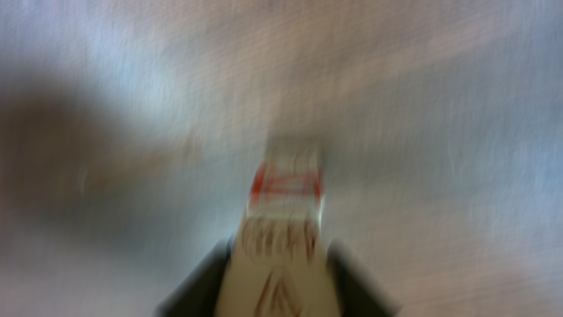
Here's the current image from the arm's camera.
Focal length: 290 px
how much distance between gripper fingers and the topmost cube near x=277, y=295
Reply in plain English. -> The gap is 25 mm.
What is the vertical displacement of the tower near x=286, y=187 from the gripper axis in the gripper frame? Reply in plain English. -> Shift 9 mm up to line up.
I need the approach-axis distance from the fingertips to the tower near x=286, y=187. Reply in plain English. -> Roughly 35 mm.
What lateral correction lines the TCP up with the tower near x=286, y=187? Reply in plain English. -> For the tower near x=286, y=187: 3 mm to the right.
